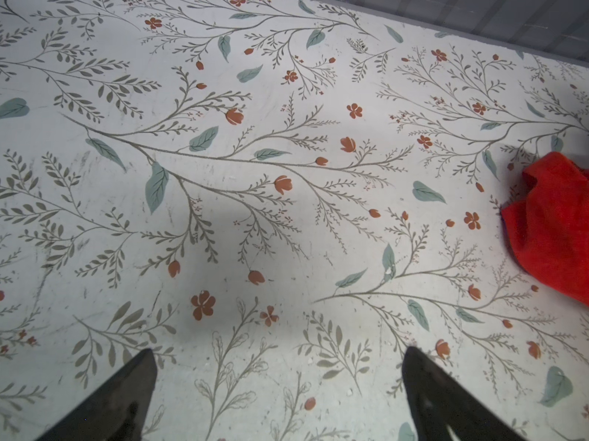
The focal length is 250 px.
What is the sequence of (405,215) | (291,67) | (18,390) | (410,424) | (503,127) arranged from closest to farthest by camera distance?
1. (18,390)
2. (410,424)
3. (405,215)
4. (291,67)
5. (503,127)

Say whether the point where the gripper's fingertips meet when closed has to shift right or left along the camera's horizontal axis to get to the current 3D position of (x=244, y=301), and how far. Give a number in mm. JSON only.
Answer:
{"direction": "left", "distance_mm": 27}

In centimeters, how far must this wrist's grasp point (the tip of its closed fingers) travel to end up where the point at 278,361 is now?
7.7

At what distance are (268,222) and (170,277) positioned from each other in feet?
0.256

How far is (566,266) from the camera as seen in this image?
0.199 metres

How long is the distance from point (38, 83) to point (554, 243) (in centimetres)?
42.4

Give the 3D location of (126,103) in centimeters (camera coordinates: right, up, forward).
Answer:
(-14.3, 9.2, 20.0)

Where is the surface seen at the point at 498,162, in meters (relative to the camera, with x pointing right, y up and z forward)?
(0.202, 0.054, 0.262)

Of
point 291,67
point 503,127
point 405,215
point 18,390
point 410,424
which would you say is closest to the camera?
point 18,390

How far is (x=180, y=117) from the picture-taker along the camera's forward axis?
206 millimetres

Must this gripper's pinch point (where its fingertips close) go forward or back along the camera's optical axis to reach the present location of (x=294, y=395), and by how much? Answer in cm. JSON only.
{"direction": "forward", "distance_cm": 6.4}

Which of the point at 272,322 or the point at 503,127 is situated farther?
the point at 503,127

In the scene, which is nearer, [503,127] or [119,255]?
[119,255]

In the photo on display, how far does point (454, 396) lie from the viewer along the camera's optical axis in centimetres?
7.2

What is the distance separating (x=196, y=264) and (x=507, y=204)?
281mm

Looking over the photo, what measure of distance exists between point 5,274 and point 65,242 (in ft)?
0.117

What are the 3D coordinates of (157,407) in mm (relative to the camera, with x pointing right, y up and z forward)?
(-81, -103, 140)

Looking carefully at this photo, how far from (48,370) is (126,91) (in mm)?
198

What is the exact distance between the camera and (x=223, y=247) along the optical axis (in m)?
0.178

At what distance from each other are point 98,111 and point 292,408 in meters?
0.253

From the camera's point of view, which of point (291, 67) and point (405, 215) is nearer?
point (405, 215)

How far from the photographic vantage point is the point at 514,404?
18.5cm

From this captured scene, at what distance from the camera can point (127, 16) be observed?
229mm

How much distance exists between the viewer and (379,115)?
251 millimetres

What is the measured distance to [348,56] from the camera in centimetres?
27.0

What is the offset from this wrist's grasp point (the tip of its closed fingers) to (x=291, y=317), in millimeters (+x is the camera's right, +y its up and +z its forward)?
(5, -13, 79)

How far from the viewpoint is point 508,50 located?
1.084ft
